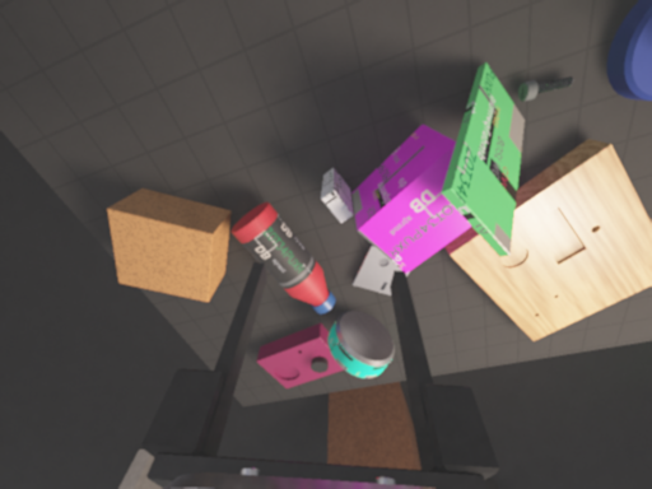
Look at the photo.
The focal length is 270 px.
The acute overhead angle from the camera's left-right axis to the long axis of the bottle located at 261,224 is 57°.
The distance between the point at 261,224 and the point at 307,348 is 215 mm.
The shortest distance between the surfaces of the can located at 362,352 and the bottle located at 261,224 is 26 mm.
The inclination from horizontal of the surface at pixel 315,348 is 1°.
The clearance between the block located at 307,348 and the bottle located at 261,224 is 54 mm.
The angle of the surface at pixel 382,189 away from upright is 0°.
